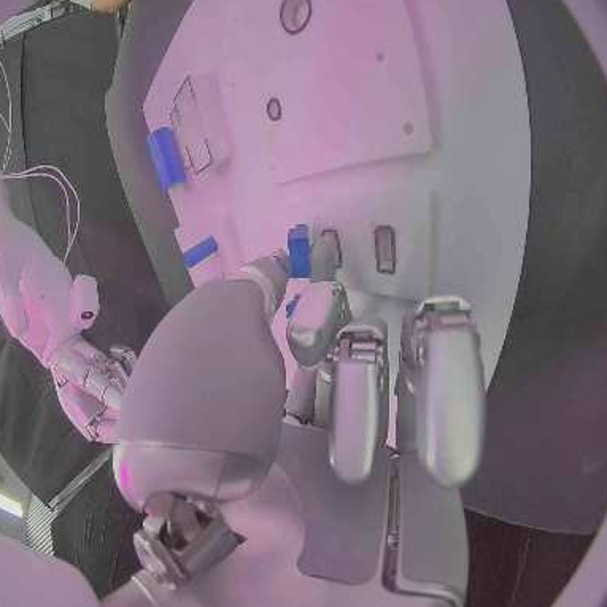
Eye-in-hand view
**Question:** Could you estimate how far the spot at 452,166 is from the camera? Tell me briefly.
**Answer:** 0.085 m from the camera.

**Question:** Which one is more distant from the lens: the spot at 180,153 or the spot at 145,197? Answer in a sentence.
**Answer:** That would be the spot at 145,197.

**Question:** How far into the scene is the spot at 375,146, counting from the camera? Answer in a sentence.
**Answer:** That's 0.097 m.

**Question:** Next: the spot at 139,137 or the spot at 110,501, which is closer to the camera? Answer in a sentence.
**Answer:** The spot at 139,137 is in front.

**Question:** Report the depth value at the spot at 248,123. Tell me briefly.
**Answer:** 0.138 m from the camera.

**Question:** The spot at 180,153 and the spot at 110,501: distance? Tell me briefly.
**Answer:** approx 1.185 m

